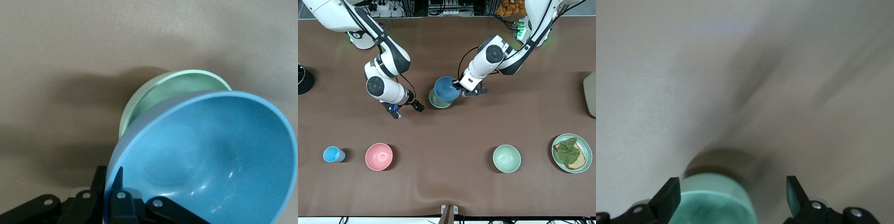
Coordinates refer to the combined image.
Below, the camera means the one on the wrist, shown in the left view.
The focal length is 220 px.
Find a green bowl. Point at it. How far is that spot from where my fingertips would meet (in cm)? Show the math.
Where the fingertips would meet: pixel (109, 186), depth ~ 16.4 cm
Green bowl: pixel (166, 86), depth ~ 20.9 cm
Forward = object depth - fingertip depth = 20.9 - 16.4 = 4.5 cm
Right of the fingertips ~ 5.1 cm
Down from the fingertips ~ -7.9 cm
Total distance = sqrt(forward**2 + right**2 + down**2) = sqrt(4.5**2 + 5.1**2 + (-7.9)**2) = 10.4 cm
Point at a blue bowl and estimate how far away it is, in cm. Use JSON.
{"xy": [206, 164], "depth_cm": 19.0}
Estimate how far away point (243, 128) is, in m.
0.162
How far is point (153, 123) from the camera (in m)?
0.119
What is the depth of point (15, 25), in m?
0.189
